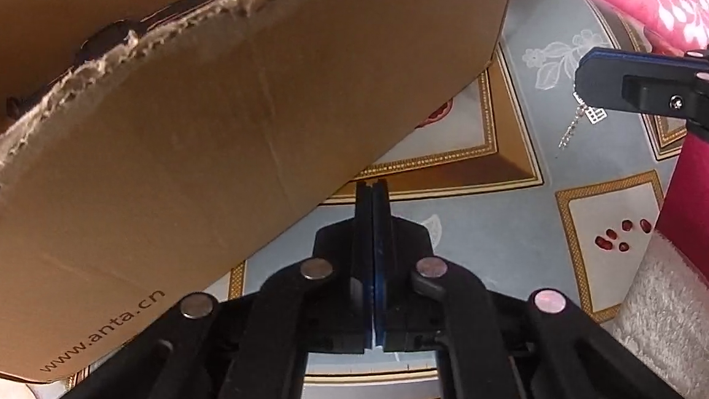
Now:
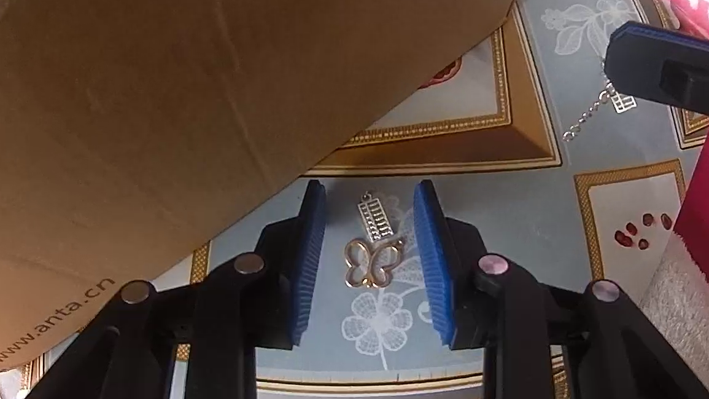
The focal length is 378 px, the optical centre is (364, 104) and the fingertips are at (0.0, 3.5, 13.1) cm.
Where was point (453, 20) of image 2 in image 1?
[442, 69]
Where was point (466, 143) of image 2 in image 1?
[458, 171]
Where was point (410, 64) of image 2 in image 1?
[408, 108]
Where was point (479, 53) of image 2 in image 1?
[468, 93]
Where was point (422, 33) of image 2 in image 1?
[413, 81]
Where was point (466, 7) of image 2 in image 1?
[450, 56]
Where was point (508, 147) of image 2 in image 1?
[495, 171]
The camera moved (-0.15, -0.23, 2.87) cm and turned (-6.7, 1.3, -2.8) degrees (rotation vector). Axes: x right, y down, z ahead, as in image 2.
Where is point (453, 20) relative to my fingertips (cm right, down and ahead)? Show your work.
In image 1: (442, 69)
Lens distortion: too large to triangulate
Depth ≈ 13.2 cm
Right of the camera = (x - centre x) × depth / focal length = (453 - 364) × 13.2 / 378 = 3.1 cm
Down from the camera = (y - centre y) × depth / focal length = (20 - 104) × 13.2 / 378 = -2.9 cm
From the fingertips = (right, down, depth) - fingertips = (3.1, -2.9, 13.2) - (0.0, 3.5, 13.1) = (3.1, -6.4, 0.1) cm
Between the fingers? no
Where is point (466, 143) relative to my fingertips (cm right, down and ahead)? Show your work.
In image 1: (458, 171)
Lens distortion: small
Without the rotation = (458, 171) rotated by (6.7, -1.3, 2.8) degrees = (445, 130)
Shift in x = 445 - 466 = -21 px
Pixels from centre = 445 - 364 = 81 px
Depth = (focal length × move right - pixels from centre × move ahead) / shift = (378 × (-0.15) - 81 × 2.87) / (-21) = (-56.7 - 232.47) / (-21) = -289.17 / (-21) = 13.8 cm
Right of the camera = (x - centre x) × depth / focal length = (466 - 364) × 13.8 / 378 = 3.7 cm
Down from the camera = (y - centre y) × depth / focal length = (143 - 104) × 13.8 / 378 = 1.4 cm
From the fingertips = (right, down, depth) - fingertips = (3.7, 1.4, 13.8) - (0.0, 3.5, 13.1) = (3.7, -2.1, 0.7) cm
Between the fingers? maybe
